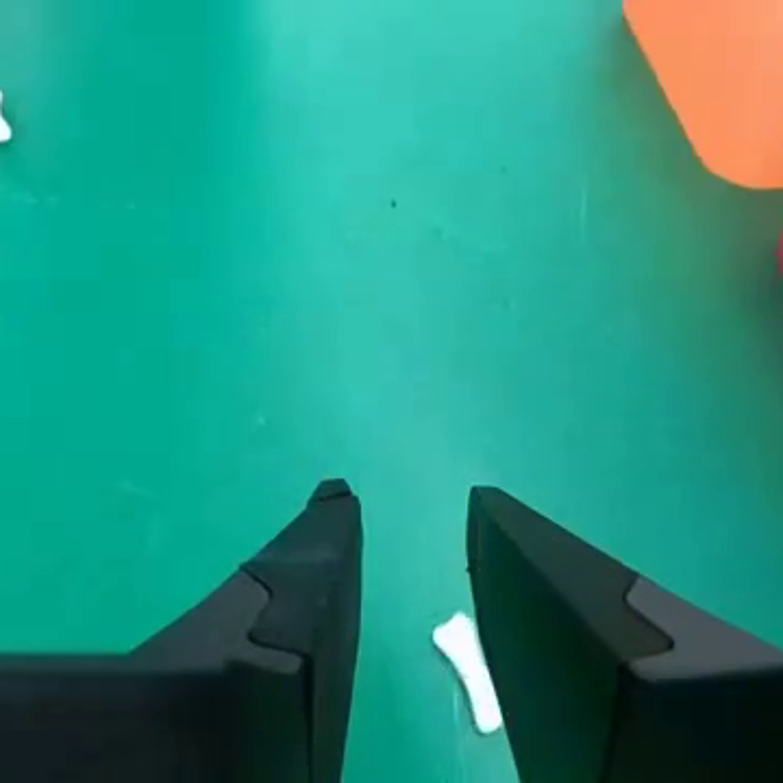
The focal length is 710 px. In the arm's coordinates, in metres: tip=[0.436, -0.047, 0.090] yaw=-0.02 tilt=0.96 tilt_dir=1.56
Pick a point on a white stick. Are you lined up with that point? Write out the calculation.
White stick: at (468, 673)
Going straight down, the gripper lands at: (396, 646)
Offset right in the image: about 0.017 m
Offset up in the image: about -0.006 m
Image right, in the arm's axes = (cos(yaw), sin(yaw)) = (cos(-0.02), sin(-0.02)) = (1.000, -0.020)
Image up, in the arm's axes = (-sin(yaw), cos(yaw)) = (0.020, 1.000)
Move = offset right * image right + offset up * image up = 0.017 * (1.000, -0.020) + (-0.006) * (0.020, 1.000) = (0.017, -0.006) m
Goal = tip + move = (0.436, -0.047) + (0.017, -0.006) = (0.453, -0.053) m
Length of the move = sqrt(0.017^2 + (-0.006)^2) = 0.018 m
Lined up (within 0.02 m)? 0.018 < 0.02, so yes
